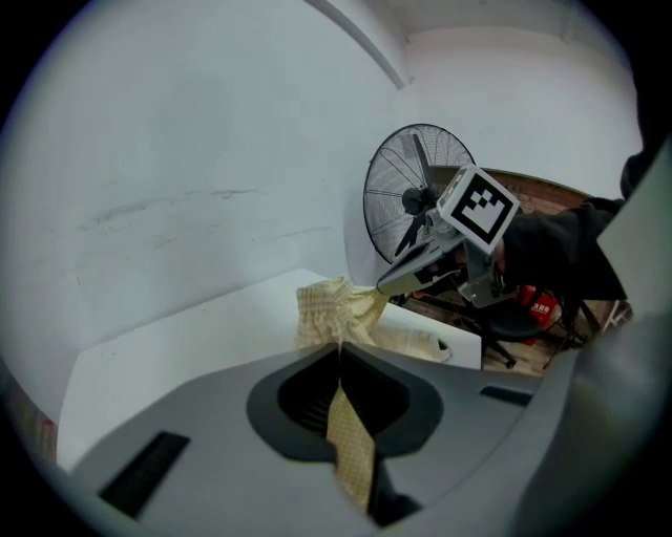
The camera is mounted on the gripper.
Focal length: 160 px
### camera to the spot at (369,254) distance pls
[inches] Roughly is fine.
41

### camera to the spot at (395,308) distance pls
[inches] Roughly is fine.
15

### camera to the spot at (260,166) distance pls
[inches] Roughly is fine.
16

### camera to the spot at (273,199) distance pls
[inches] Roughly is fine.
19

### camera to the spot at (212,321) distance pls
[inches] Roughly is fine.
12

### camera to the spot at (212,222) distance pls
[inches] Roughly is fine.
14

